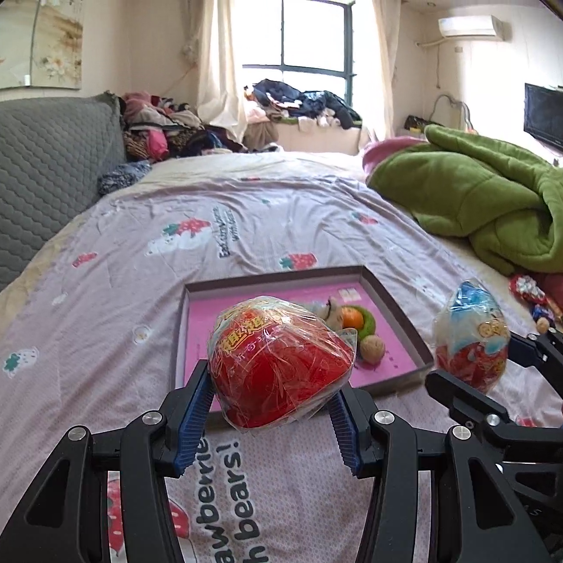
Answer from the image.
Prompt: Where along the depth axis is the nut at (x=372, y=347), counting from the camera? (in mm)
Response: 299

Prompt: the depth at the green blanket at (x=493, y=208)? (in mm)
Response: 477

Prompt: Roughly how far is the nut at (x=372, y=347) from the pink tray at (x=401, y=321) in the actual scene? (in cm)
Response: 7.9

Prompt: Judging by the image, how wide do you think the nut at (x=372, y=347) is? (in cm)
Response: 3.2

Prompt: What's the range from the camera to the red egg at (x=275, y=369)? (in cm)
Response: 8.4

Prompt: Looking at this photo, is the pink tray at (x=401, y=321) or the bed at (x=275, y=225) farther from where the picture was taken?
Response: bed

